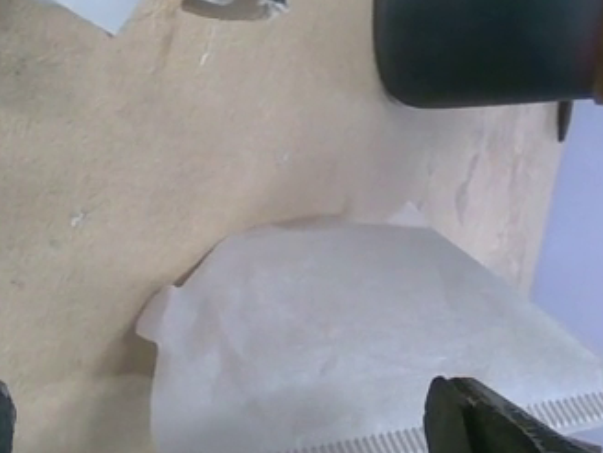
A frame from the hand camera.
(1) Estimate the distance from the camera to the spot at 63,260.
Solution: 0.159 m
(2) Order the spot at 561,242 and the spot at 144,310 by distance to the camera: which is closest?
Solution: the spot at 144,310
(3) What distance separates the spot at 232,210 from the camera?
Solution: 0.219 m
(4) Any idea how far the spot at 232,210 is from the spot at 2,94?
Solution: 0.090 m
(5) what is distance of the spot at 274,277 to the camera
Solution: 0.205 m
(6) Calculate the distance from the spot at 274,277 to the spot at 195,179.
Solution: 0.032 m
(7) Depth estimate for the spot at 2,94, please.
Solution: 0.137 m
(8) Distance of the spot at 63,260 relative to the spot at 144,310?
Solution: 0.034 m
